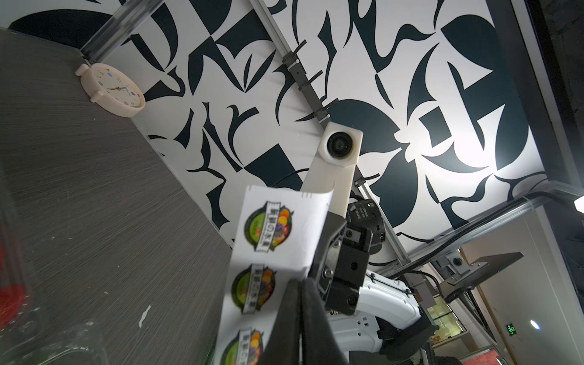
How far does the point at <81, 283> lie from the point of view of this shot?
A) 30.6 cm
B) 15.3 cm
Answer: A)
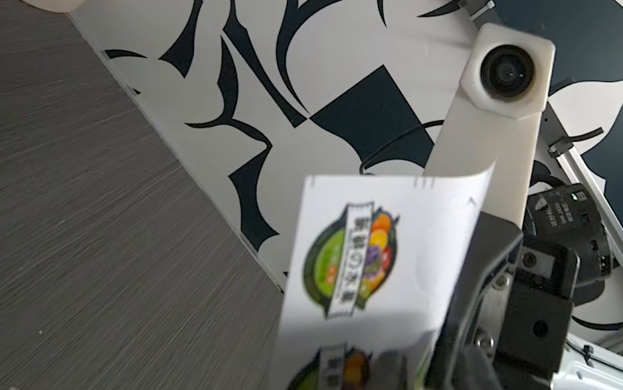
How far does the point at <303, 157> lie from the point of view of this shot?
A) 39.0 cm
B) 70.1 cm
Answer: B)
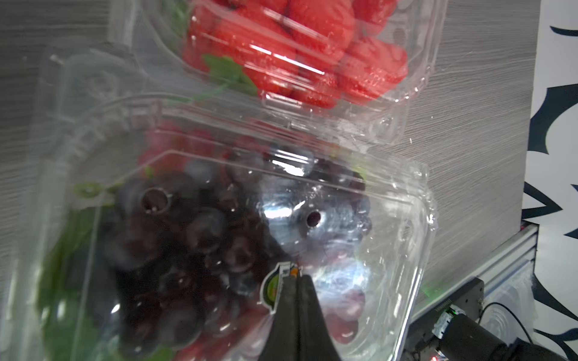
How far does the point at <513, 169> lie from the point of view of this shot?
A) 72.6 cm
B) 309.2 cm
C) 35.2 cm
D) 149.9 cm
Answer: C)
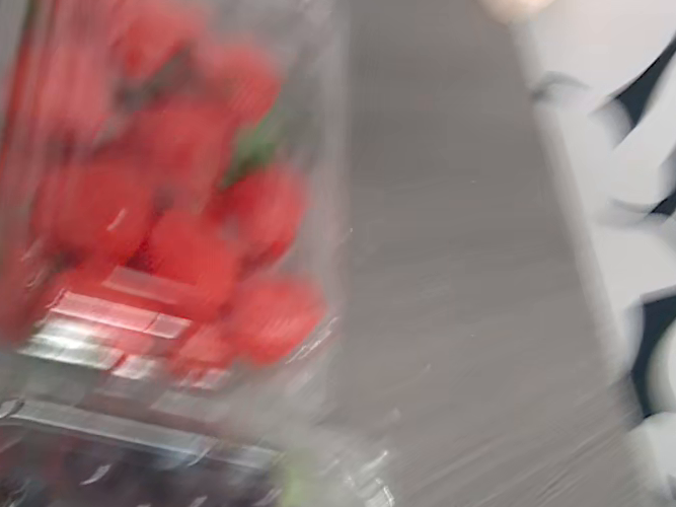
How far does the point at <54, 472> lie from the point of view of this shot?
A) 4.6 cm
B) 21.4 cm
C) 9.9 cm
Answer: B)
